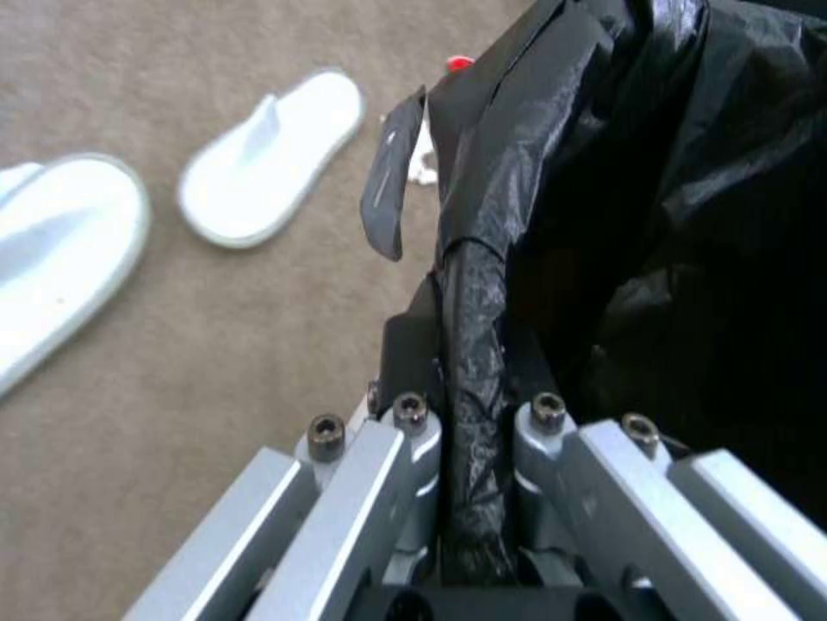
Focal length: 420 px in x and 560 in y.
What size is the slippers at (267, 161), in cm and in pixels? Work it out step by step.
Physical size ≈ 26.1 cm
Edges: (197, 233), (350, 79)
Size in the image = sqrt((350 - 197)^2 + (233 - 79)^2) = 217 px
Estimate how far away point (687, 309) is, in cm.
18.7
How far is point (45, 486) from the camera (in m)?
0.324
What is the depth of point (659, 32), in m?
0.137
